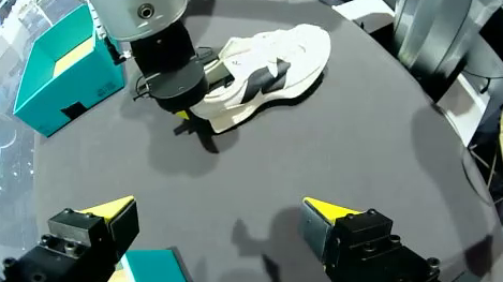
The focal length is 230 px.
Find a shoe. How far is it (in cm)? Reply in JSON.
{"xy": [269, 67], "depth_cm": 35.4}
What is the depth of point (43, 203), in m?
0.396
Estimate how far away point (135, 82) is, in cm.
52.3
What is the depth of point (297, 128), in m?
0.396
